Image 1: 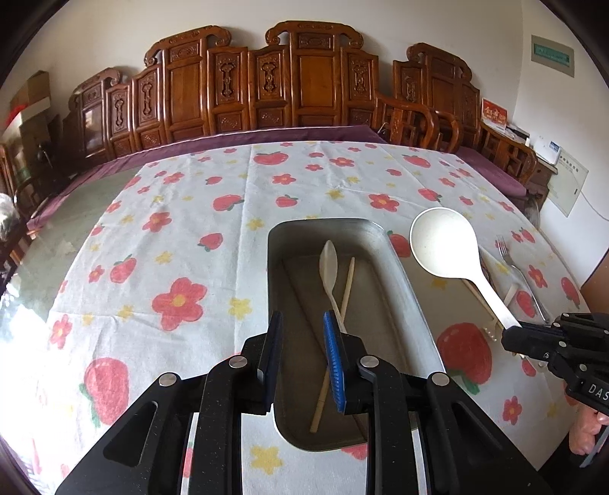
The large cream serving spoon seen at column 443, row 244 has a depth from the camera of 16.3 cm.
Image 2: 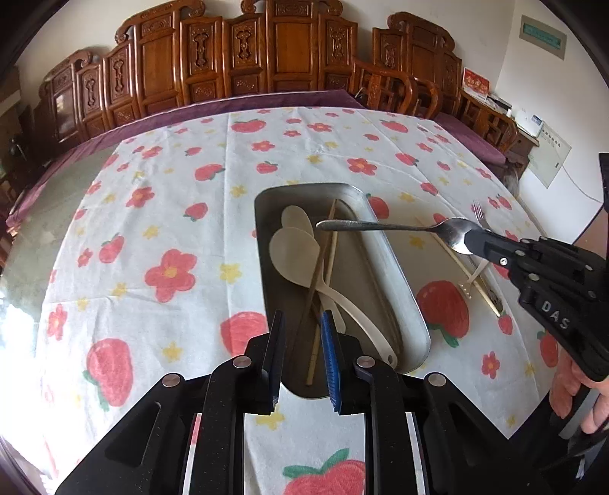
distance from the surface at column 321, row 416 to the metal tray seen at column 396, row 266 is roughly 14.9 cm
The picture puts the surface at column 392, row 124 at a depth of 54.0 cm.
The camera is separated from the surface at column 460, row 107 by 108.0 cm.
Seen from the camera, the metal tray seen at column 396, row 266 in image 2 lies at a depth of 20.0 cm.
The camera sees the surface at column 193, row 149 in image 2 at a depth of 39.8 cm.
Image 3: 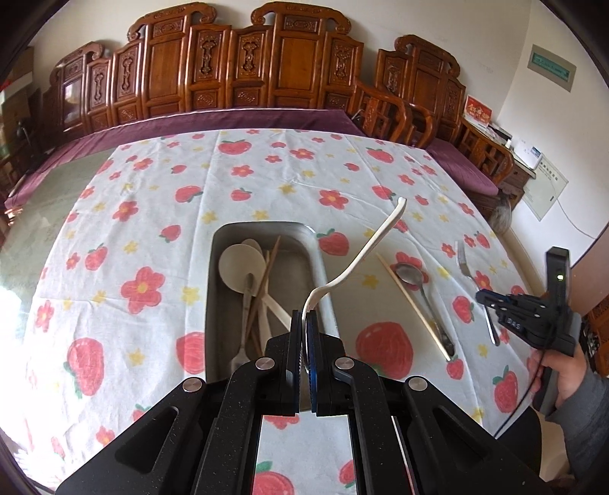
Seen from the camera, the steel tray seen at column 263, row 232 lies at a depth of 29.0 cm.
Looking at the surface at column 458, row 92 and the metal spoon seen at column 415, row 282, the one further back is the surface at column 458, row 92.
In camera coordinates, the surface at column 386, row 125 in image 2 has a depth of 52.4 cm.
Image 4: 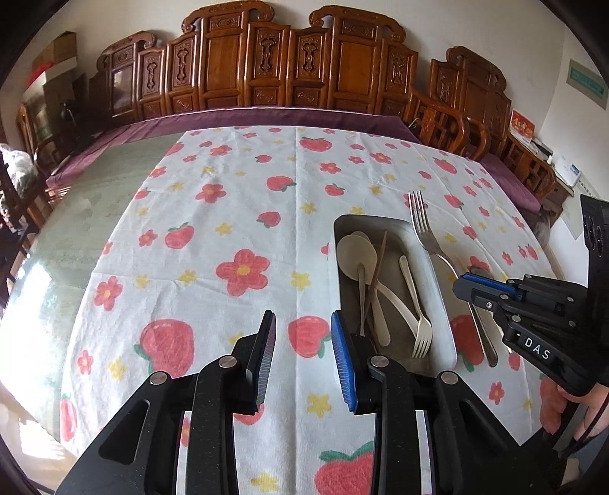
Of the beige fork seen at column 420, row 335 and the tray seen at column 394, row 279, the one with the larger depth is the tray.
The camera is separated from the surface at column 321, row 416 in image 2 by 16.9 cm.
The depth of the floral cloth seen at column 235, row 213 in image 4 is 35.7 cm.
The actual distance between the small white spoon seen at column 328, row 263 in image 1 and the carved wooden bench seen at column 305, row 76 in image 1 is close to 118.9 cm.
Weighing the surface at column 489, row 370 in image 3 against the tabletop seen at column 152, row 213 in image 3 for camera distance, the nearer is the surface at column 489, row 370 in image 3.
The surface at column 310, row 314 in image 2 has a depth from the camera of 22.4 cm.
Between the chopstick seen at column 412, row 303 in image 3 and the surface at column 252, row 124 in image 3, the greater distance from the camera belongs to the surface at column 252, row 124 in image 3.
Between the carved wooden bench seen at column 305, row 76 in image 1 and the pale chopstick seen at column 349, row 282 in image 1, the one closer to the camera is the pale chopstick.
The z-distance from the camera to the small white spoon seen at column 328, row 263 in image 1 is 23.7 cm.
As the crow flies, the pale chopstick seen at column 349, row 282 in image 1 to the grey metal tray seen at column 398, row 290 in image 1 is 6.2 cm.
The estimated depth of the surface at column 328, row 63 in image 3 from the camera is 91.0 cm.
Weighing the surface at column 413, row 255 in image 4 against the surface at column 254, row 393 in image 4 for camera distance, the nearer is the surface at column 254, row 393 in image 4.
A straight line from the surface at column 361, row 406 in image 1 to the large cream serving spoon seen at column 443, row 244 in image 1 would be 14.7 cm long.
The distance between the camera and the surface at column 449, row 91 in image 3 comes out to 102.3 cm.
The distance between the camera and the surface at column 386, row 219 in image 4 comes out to 29.7 cm.
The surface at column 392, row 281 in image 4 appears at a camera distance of 30.0 cm.
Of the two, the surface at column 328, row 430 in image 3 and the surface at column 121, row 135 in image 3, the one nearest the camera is the surface at column 328, row 430 in image 3.
